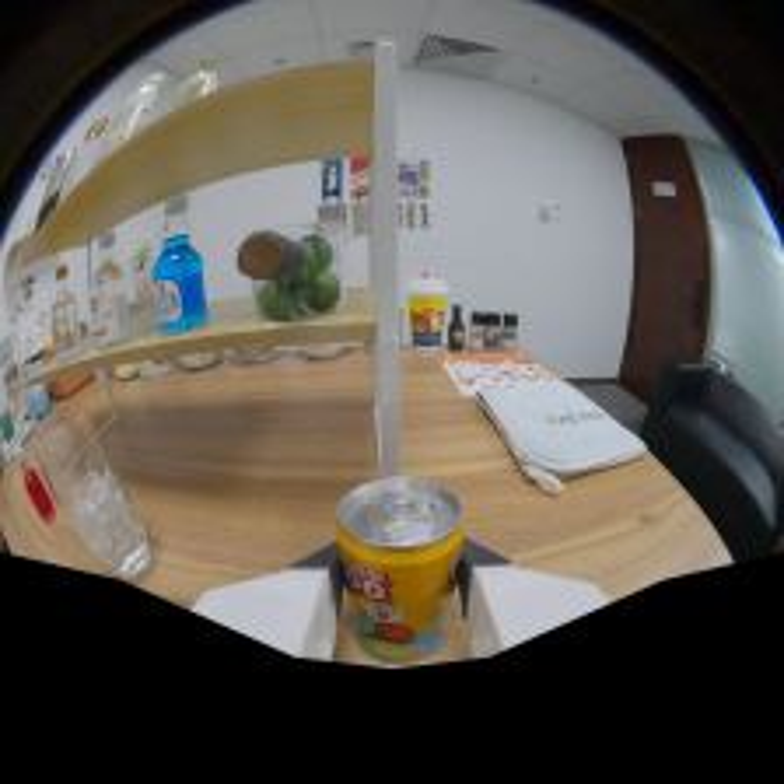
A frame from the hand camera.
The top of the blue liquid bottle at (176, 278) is 24.9 cm above the table.
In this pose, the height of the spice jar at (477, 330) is 7.5 cm.
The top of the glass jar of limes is 21.0 cm above the table.
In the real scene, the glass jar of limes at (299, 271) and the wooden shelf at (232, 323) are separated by 6.6 cm, point to point.
